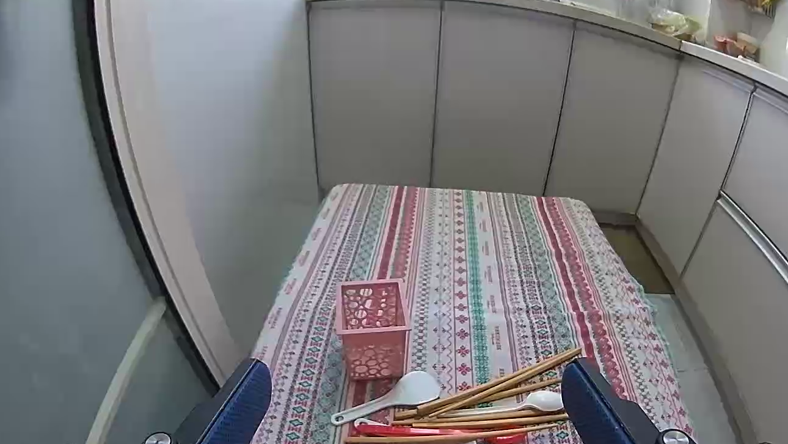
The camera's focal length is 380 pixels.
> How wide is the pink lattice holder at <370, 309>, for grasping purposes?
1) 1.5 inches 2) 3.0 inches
2
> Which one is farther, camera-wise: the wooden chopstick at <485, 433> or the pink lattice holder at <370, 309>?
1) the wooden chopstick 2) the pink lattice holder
2
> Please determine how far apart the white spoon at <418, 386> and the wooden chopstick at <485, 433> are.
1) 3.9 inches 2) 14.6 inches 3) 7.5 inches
1
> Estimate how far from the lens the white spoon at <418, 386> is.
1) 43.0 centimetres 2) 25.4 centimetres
1
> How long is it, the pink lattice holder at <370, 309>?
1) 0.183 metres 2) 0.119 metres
2
